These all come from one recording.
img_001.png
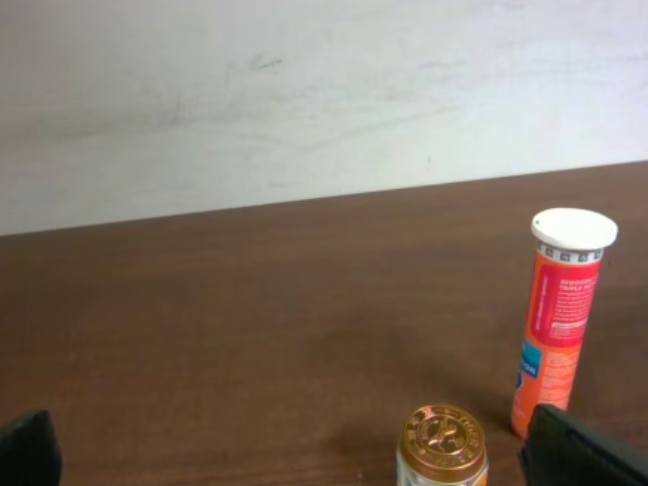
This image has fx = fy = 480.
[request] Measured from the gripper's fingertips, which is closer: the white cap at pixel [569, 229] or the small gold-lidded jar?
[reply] small gold-lidded jar
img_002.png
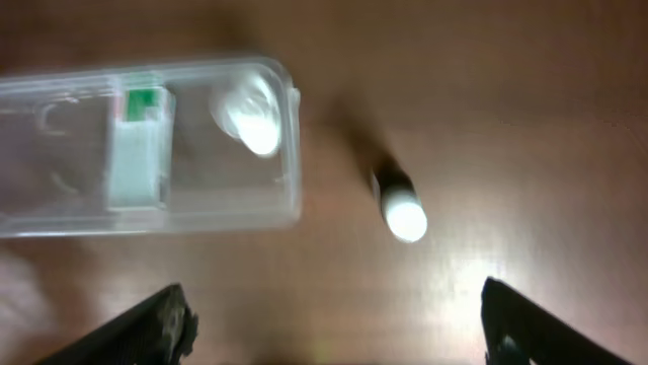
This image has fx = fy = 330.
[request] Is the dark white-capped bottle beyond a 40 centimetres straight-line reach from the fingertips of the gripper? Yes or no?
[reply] No
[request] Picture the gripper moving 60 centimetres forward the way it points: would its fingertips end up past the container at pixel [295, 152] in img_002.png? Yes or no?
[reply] Yes
